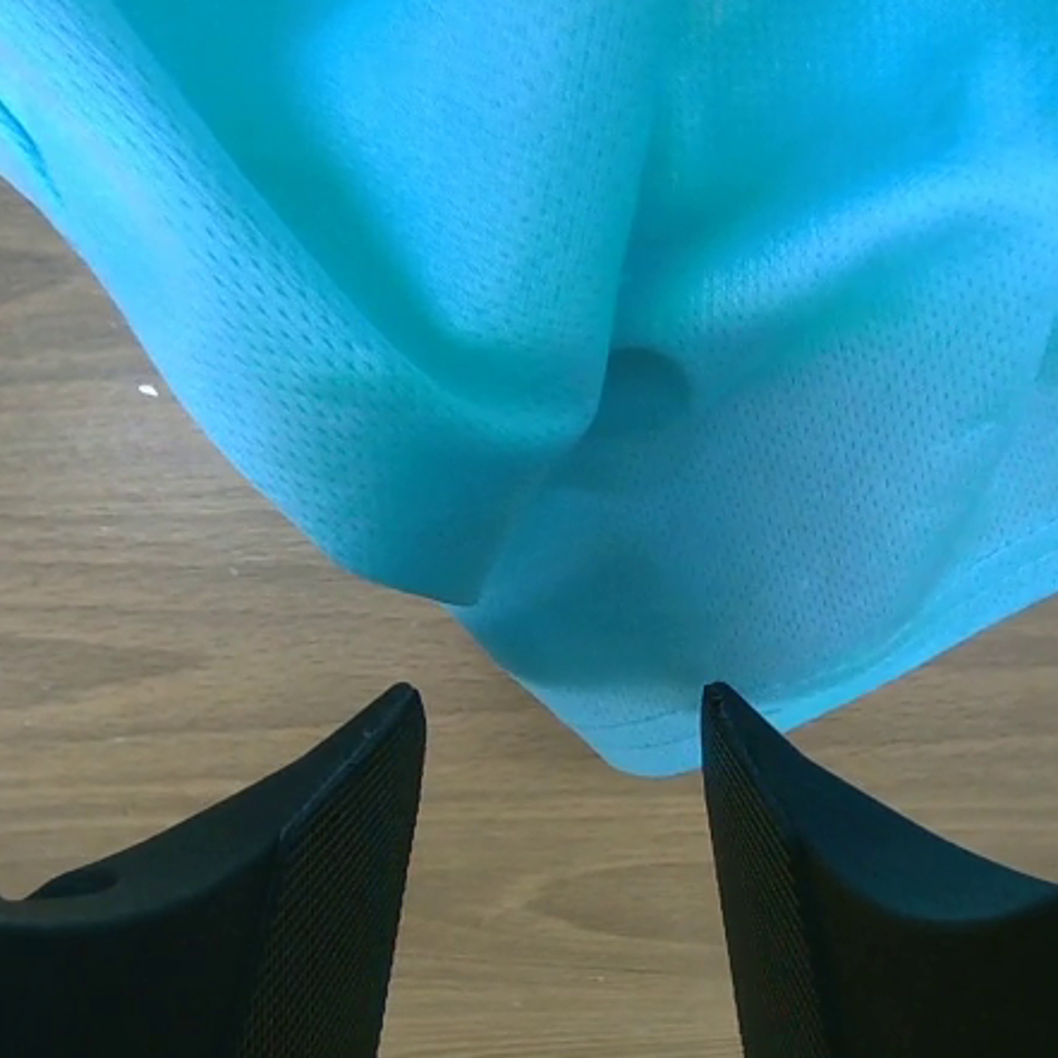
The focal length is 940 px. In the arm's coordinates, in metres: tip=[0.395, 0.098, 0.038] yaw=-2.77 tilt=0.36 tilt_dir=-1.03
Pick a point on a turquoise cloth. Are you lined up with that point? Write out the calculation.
Turquoise cloth: at (750, 345)
Going straight down, the gripper lands at: (565, 654)
Offset right in the image: about 0.027 m
Offset up in the image: about 0.055 m
Image right, in the arm's axes = (cos(yaw), sin(yaw)) = (cos(-2.77), sin(-2.77)) = (-0.932, -0.363)
Image up, in the arm's axes = (-sin(yaw), cos(yaw)) = (0.363, -0.932)
Move = offset right * image right + offset up * image up = 0.027 * (-0.932, -0.363) + 0.055 * (0.363, -0.932) = (-0.005, -0.061) m
Goal = tip + move = (0.395, 0.098) + (-0.005, -0.061) = (0.390, 0.037) m
Distance to move = sqrt((-0.005)^2 + (-0.061)^2) = 0.061 m
Lined up (within 0.02 m)? 0.061 >= 0.02, so no
